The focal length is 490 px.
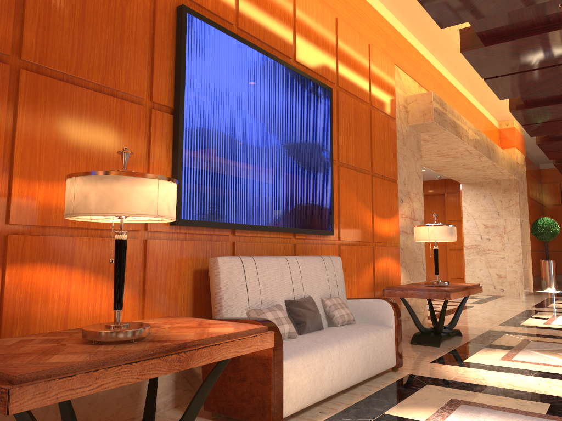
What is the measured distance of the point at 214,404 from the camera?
280cm

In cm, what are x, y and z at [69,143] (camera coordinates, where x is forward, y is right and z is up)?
(253, -110, 25)

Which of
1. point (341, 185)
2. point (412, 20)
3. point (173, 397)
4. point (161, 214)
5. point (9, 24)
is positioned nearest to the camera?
point (161, 214)

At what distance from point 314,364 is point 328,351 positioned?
0.65 ft

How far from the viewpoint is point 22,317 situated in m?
2.27

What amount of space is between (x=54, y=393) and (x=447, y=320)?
6507 mm

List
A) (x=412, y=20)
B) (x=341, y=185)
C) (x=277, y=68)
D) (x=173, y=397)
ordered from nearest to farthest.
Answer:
1. (x=173, y=397)
2. (x=277, y=68)
3. (x=341, y=185)
4. (x=412, y=20)

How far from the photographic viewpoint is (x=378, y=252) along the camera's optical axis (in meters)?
5.55

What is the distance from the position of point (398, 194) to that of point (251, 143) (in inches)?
125

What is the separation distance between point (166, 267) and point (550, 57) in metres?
5.24

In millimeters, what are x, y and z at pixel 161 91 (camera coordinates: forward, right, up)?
(3059, -754, 629)

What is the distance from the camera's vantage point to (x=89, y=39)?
2.66 meters

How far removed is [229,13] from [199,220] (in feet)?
5.29

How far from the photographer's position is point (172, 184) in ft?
6.68

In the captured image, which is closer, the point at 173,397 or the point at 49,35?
the point at 49,35

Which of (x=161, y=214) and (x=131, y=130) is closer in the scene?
(x=161, y=214)

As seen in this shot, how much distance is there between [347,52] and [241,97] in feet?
6.80

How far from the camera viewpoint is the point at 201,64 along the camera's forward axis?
10.8 feet

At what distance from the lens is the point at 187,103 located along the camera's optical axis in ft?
10.4

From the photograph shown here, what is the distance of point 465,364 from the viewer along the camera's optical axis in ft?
13.9

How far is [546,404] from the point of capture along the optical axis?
3.11 m

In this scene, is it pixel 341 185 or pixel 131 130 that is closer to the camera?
pixel 131 130

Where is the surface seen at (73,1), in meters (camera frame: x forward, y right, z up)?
(2.60, -1.11, 1.02)
